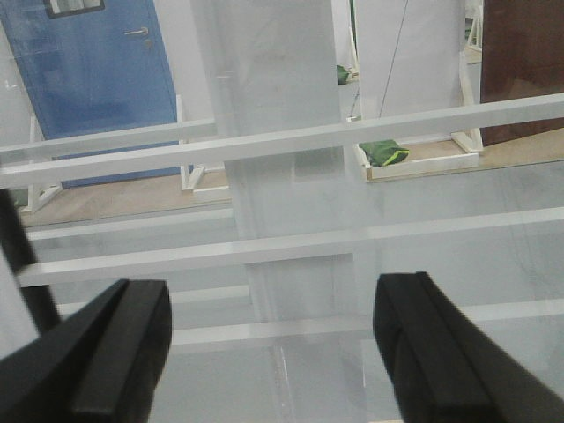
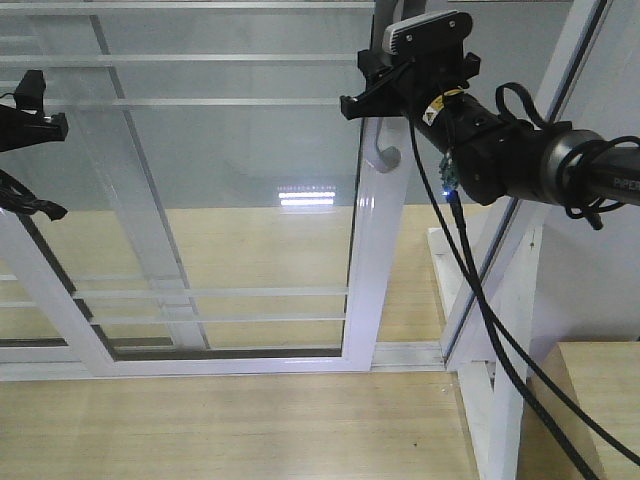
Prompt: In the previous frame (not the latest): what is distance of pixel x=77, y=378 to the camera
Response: 82 millimetres

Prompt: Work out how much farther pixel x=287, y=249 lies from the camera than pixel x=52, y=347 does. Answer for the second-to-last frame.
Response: 231 millimetres

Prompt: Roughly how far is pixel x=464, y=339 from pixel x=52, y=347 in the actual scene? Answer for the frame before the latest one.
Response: 82 millimetres

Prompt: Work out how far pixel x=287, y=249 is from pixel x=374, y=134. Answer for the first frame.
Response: 102 millimetres

